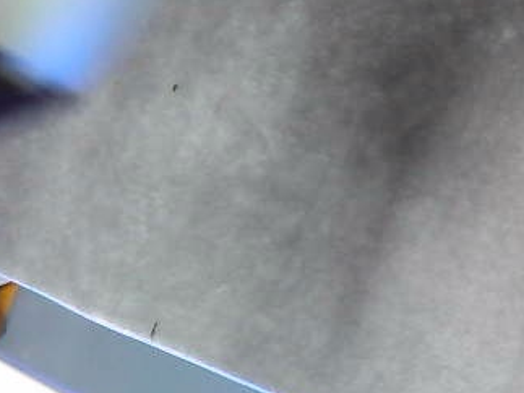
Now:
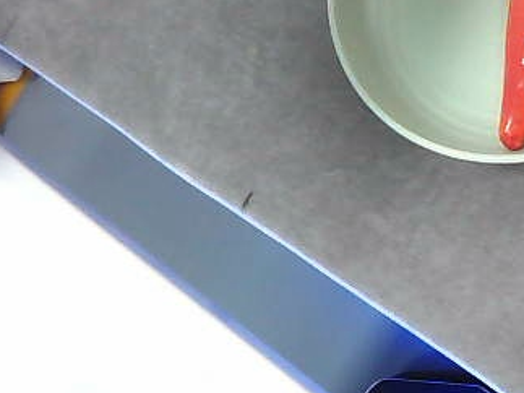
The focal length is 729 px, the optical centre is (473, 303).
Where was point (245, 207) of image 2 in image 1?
[154, 335]
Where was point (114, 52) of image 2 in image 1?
[34, 232]
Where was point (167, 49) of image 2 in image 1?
[77, 219]
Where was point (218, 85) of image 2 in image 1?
[120, 238]
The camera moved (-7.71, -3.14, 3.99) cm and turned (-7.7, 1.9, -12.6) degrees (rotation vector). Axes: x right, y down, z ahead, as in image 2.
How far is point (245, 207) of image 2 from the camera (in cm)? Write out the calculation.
Match in image 1: (154, 335)
Lens distortion: small
With the camera's turn undone = (154, 335) rotated by (7.7, -1.9, 12.6) degrees = (133, 162)
Disparity in x = 133 - 245 = -112 px
Pixels from centre = 133 - 473 = -340 px
Depth = (focal length · move right - pixels from centre · move ahead) / disparity = (729 · (-7.71) - (-340) · 3.99) / (-112) = (-5620.59 - (-1356.6)) / (-112) = -4263.99 / (-112) = 38.1 cm
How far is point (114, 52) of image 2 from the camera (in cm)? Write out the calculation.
Match in image 1: (34, 232)
Lens distortion: small
With the camera's turn undone = (34, 232) rotated by (7.7, -1.9, 12.6) degrees = (24, 26)
Disparity in x = 24 - 114 = -90 px
Pixels from centre = 24 - 473 = -449 px
Depth = (focal length · move right - pixels from centre · move ahead) / disparity = (729 · (-7.71) - (-449) · 3.99) / (-90) = (-5620.59 - (-1791.51)) / (-90) = -3829.08 / (-90) = 42.5 cm
